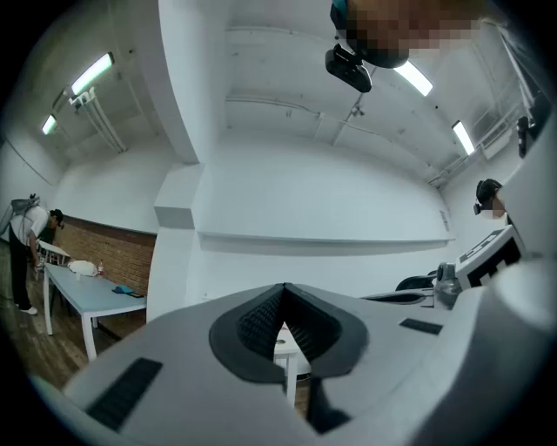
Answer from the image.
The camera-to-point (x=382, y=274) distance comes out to 135.5 centimetres.
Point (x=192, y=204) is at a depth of 96.6 centimetres.
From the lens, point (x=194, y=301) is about 93.7 centimetres away.
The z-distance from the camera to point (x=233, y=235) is 115.4 centimetres.
